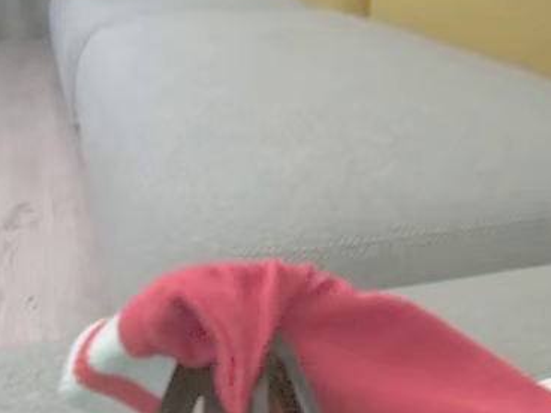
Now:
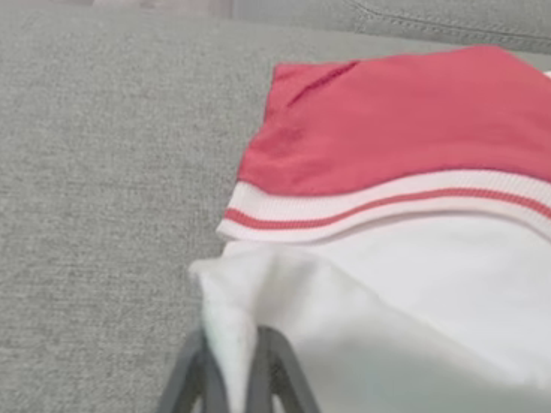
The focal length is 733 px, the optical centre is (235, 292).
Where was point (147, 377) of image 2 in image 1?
out of view
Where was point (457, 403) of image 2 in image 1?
out of view
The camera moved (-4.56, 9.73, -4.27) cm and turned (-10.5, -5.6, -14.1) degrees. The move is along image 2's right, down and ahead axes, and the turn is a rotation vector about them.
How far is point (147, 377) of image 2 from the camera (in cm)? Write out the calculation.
Same point in image 1: out of view, so can't triangulate
Depth by eye ≈ 16.4 cm
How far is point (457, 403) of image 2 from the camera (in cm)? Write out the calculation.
Same point in image 1: out of view, so can't triangulate
Depth by eye ≈ 12.5 cm
